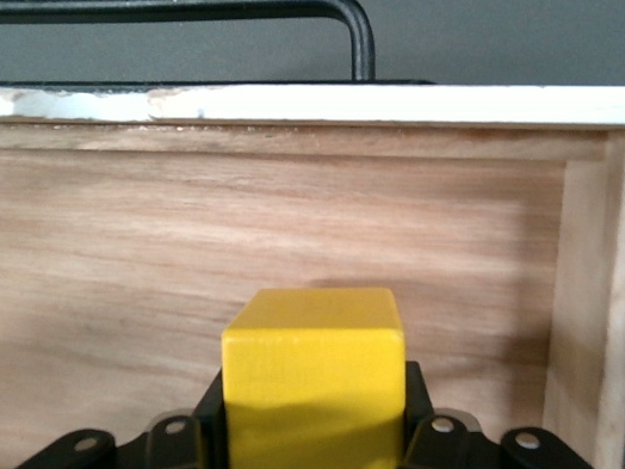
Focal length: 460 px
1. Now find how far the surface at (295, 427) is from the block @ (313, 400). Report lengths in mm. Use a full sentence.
Taking depth into account, the block @ (313, 400) and the surface at (295, 427) are 9 mm apart.
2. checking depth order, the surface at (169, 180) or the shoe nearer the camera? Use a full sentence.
I don't see any shoe in this image.
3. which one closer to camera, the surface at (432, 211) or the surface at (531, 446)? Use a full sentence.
Of the two, the surface at (432, 211) and the surface at (531, 446), the one nearest the camera is the surface at (531, 446).
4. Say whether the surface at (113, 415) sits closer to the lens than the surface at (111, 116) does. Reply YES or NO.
NO
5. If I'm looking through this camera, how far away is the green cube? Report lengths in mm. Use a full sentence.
I'd need a view that shows the green cube, and this one doesn't.
